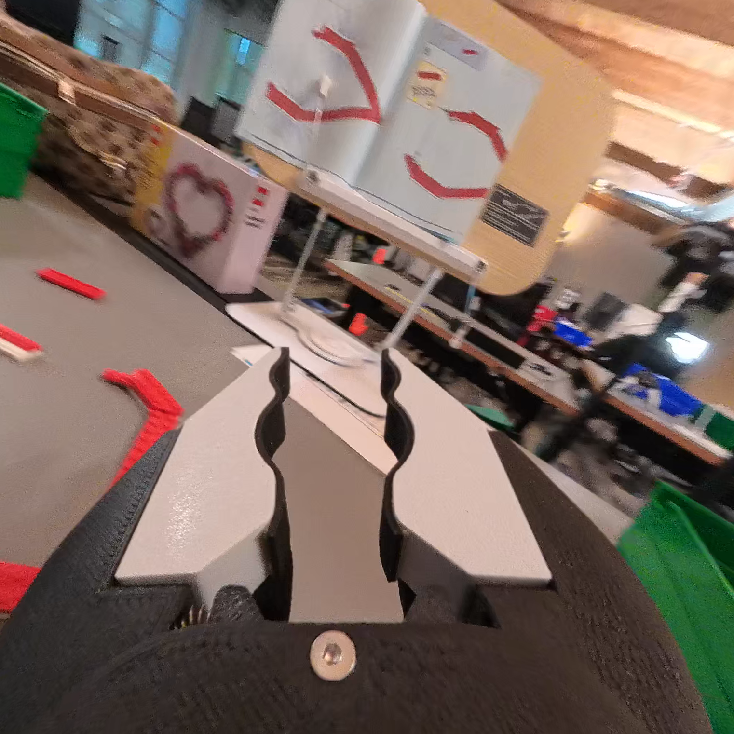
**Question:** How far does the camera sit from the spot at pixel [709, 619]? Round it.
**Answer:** 18 cm

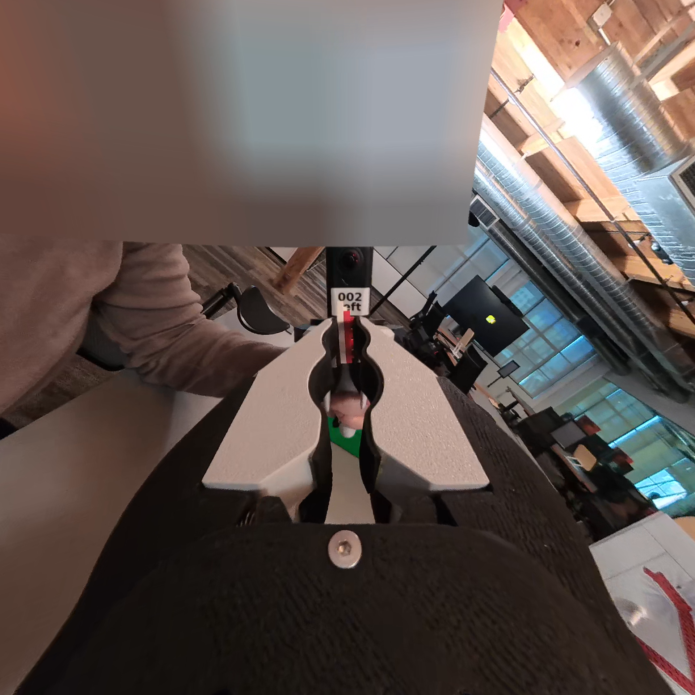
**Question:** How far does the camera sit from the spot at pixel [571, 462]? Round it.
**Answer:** 411 cm

